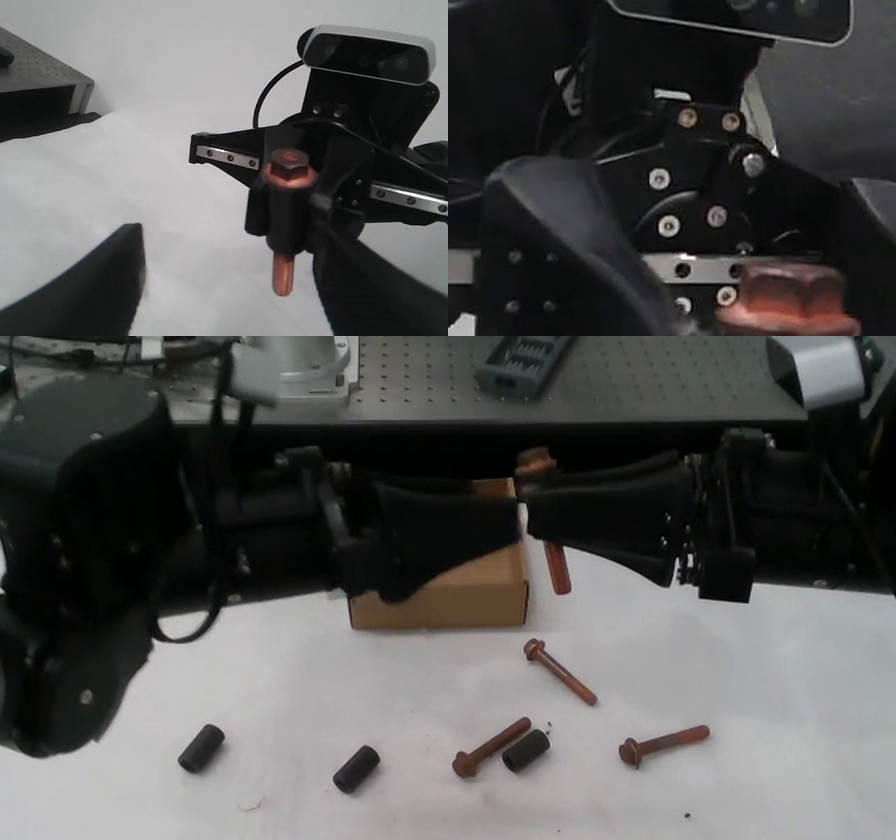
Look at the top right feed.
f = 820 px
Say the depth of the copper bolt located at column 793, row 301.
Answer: 4 in
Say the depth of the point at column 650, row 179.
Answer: 8 in
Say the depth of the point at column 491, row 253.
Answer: 7 in
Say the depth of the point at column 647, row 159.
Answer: 8 in
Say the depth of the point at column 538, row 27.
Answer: 9 in
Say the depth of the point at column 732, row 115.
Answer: 9 in
